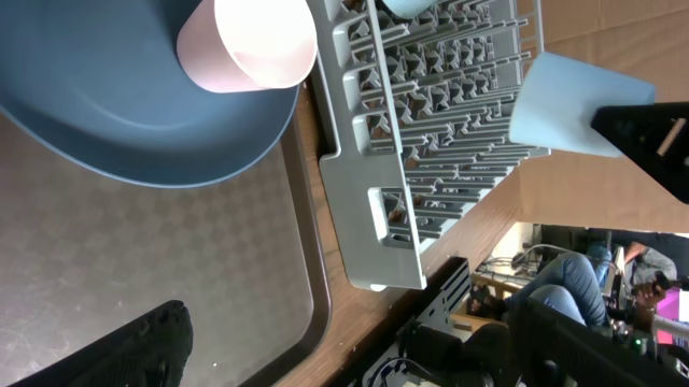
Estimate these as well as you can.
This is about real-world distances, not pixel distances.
[INFO] point-to-point distance point (279,257)–point (665,68): 75.4 cm.
[INFO] greater camera distance (point (153,215), point (437,288)): Point (437,288).
[INFO] nearer item, point (73,301) vs point (665,68): Point (73,301).
[INFO] point (194,162) camera range: 25.0 cm.
